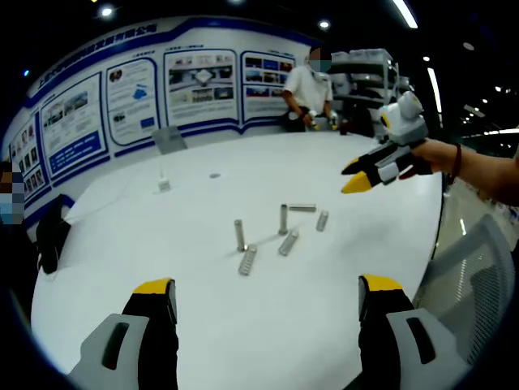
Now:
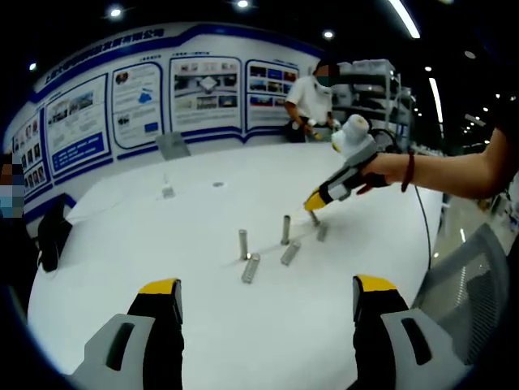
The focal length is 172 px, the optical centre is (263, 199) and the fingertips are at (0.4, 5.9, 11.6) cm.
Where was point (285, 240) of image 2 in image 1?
[282, 230]
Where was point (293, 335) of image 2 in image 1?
[293, 330]
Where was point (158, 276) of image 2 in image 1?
[153, 275]
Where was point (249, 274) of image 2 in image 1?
[246, 266]
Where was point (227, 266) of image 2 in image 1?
[223, 259]
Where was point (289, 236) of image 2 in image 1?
[286, 226]
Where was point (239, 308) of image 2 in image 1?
[236, 302]
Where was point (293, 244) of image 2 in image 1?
[291, 234]
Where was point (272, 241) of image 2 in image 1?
[269, 231]
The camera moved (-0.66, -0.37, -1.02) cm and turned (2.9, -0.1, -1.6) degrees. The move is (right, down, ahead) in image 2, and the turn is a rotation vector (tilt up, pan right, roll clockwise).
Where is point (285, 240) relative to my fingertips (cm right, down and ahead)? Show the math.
In image 1: (282, 230)
Lens distortion: small
Without the rotation = (282, 230) rotated by (-2.9, 0.1, 1.6) degrees = (282, 240)
Disparity in x = 282 - 285 = -3 px, too small to triangulate
Depth: about 31.0 cm
Right of the camera: about 4.0 cm
Down from the camera: about 7.7 cm
Offset = (right, down, depth) - fingertips = (4.0, 7.7, 31.0) - (0.4, 5.9, 11.6) = (3.6, 1.8, 19.4) cm
Between the fingers? no
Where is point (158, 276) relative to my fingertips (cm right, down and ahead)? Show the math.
In image 1: (153, 275)
Lens distortion: too large to triangulate
Depth: about 22.7 cm
Right of the camera: about -17.5 cm
Down from the camera: about 12.9 cm
Offset = (right, down, depth) - fingertips = (-17.5, 12.9, 22.7) - (0.4, 5.9, 11.6) = (-17.9, 7.0, 11.1) cm
Between the fingers? no
